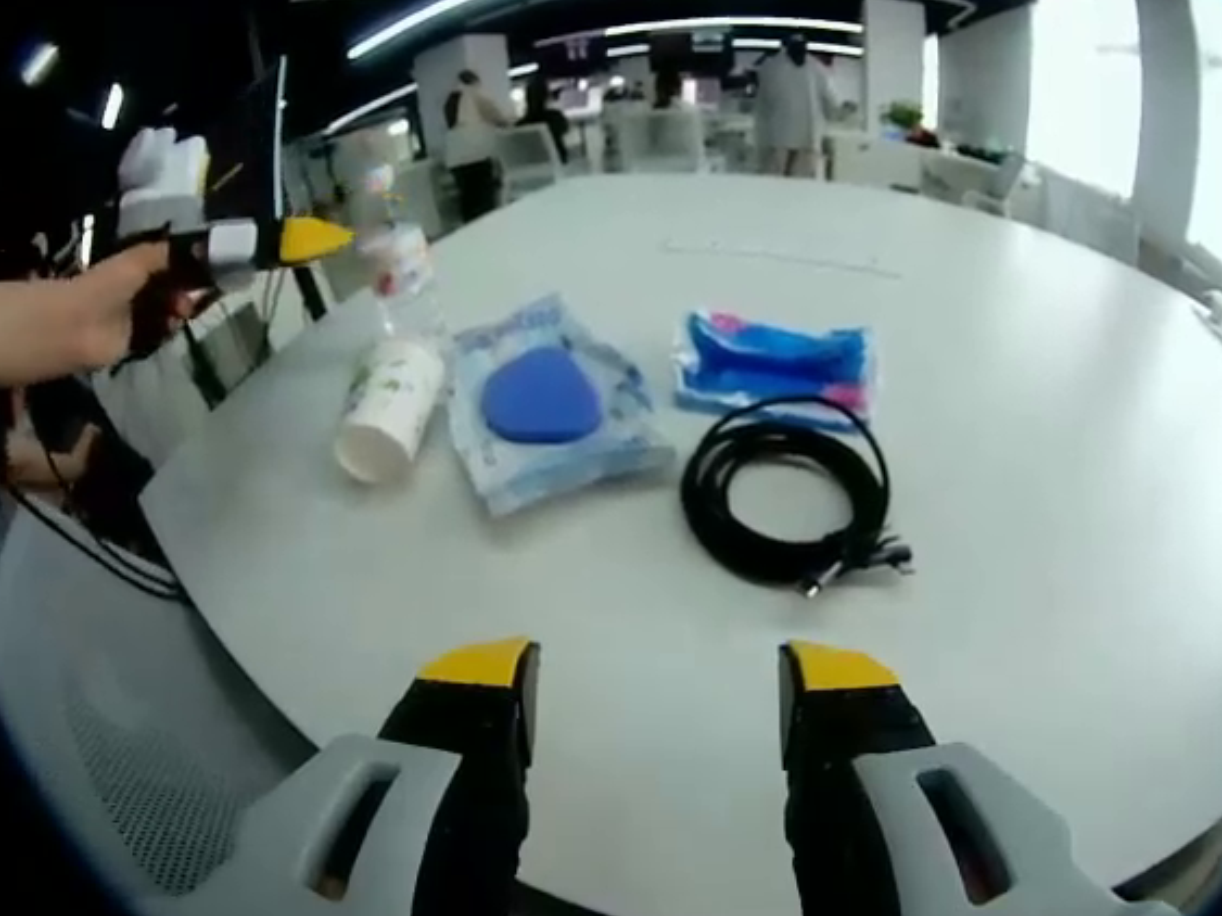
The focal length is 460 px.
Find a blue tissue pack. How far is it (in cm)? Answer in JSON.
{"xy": [526, 469], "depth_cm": 24.6}
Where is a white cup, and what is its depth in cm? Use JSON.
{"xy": [400, 374], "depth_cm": 25.9}
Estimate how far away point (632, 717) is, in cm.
15.2
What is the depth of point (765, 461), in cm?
25.2
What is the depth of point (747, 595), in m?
0.190
